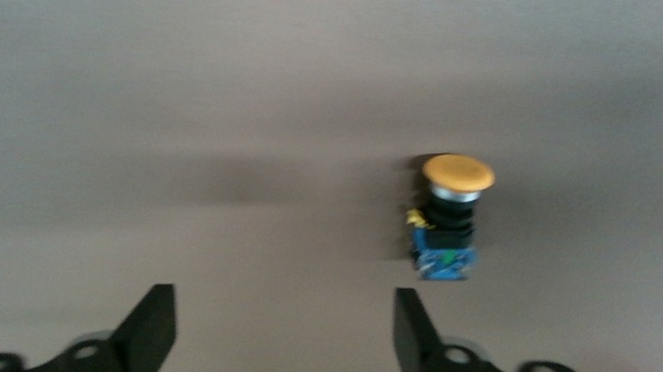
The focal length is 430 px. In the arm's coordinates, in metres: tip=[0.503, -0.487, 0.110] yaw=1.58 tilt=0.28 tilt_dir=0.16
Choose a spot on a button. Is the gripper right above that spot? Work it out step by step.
Button: pixel (447, 217)
Going straight down, the gripper lands at: (286, 186)
Error right in the image ≈ 0.095 m
Error up in the image ≈ -0.010 m
Image right, in the arm's axes = (cos(yaw), sin(yaw)) = (cos(1.58), sin(1.58)) = (-0.009, 1.000)
Image up, in the arm's axes = (-sin(yaw), cos(yaw)) = (-1.000, -0.009)
Move = error right × image right + error up × image up = 0.095 × (-0.009, 1.000) + (-0.010) × (-1.000, -0.009) = (0.009, 0.095) m
New position = tip + move = (0.503, -0.487) + (0.009, 0.095) = (0.512, -0.392) m
Distance to move = √(0.009² + 0.095²) = 0.095 m
Lined up (within 0.02 m)? 0.095 ≥ 0.02, so no
